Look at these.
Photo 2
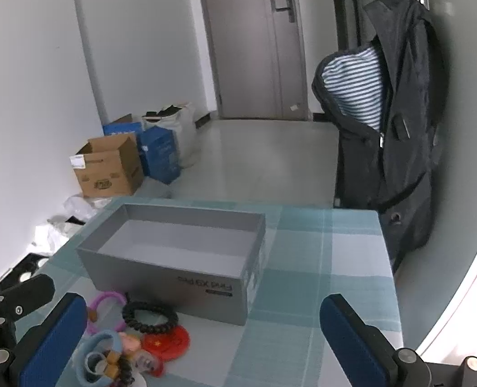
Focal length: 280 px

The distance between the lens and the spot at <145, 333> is 0.22 m.
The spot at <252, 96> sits 2.44 m from the camera.
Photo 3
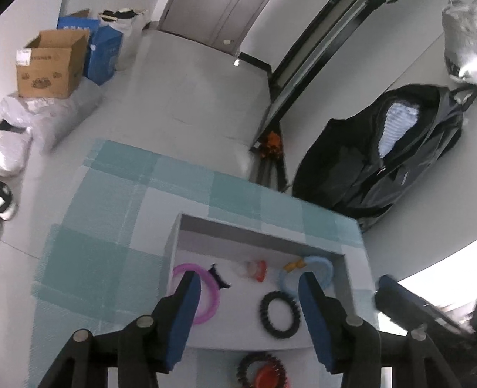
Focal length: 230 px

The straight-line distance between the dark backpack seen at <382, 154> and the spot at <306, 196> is 0.21 m.
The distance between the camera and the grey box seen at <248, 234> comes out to 0.19 m.
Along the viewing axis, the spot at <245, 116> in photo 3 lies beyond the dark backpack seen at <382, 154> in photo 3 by 0.94 m.
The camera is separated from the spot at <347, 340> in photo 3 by 0.06 m.
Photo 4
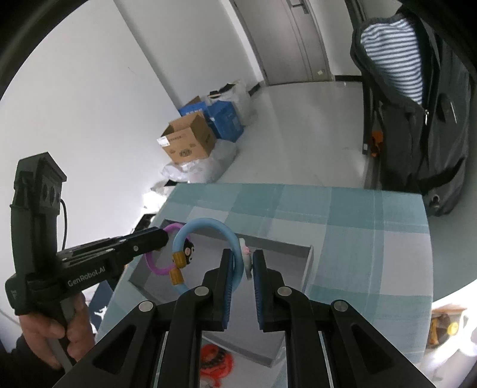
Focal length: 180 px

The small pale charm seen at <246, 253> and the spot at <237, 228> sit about 0.13 m from each other.
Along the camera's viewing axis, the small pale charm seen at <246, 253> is 0.12 m out.
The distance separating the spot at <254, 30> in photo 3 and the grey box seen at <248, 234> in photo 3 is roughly 2.25 m.
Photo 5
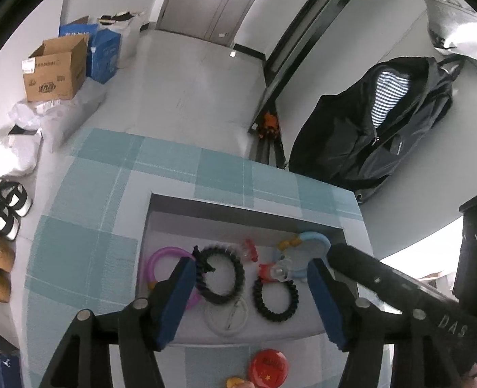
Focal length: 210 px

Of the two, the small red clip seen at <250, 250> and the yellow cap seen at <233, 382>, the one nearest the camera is the yellow cap.
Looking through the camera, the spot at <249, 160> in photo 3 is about 1.06 m away.
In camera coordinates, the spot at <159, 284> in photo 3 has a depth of 0.18 m.
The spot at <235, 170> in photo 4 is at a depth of 1.04 m.
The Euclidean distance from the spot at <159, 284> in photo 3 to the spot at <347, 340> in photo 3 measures 0.16 m.
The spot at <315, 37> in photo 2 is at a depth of 2.00 m.
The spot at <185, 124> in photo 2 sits 1.57 m from the camera.
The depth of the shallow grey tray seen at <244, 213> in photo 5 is 0.16 m.
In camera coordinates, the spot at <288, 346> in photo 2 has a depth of 0.21 m.
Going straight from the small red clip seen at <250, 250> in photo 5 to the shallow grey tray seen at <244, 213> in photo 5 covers 0.05 m.
